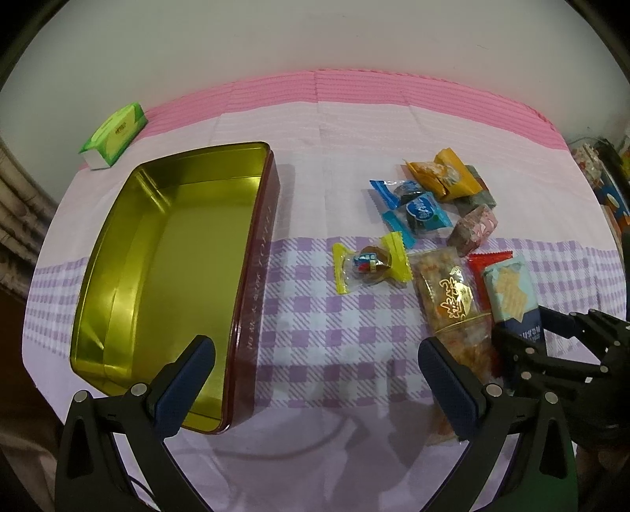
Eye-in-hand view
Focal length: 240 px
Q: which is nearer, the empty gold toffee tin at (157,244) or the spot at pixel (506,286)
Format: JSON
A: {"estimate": "spot at pixel (506,286)"}
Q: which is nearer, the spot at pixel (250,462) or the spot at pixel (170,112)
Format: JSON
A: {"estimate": "spot at pixel (250,462)"}
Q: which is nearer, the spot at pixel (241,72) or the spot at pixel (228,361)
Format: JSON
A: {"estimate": "spot at pixel (228,361)"}
